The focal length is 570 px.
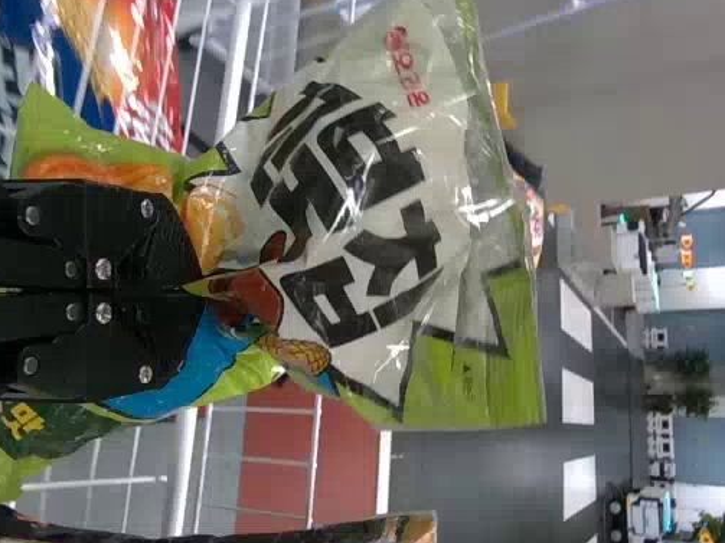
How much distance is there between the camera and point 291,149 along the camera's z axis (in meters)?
0.19

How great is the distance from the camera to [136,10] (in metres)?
0.36

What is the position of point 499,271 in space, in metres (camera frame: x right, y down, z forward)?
(0.038, 0.000, 0.155)

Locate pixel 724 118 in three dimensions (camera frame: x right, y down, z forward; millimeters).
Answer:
(951, -404, 1445)

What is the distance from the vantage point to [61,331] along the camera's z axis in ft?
0.41

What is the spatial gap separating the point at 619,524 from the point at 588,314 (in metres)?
2.61

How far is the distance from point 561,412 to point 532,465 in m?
0.98

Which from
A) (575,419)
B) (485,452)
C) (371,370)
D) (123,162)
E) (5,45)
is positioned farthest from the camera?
(575,419)

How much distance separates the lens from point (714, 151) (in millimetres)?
1570

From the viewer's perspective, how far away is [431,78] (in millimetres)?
183

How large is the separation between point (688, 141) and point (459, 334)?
1.71 meters

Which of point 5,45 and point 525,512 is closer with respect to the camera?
point 5,45

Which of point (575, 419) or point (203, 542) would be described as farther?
point (575, 419)

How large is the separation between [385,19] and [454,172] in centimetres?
7.7

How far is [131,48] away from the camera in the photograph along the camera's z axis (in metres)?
0.35

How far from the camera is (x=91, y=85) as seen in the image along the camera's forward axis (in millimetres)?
340

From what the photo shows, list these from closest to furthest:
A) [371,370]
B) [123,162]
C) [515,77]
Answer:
[371,370] < [123,162] < [515,77]

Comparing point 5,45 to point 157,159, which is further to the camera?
point 5,45

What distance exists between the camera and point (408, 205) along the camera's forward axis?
0.534 feet

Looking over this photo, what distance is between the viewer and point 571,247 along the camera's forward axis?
5876 mm

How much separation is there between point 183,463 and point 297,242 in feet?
0.74

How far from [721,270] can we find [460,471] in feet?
19.41

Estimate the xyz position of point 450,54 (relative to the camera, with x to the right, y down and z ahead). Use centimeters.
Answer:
(2.9, -7.2, 18.7)
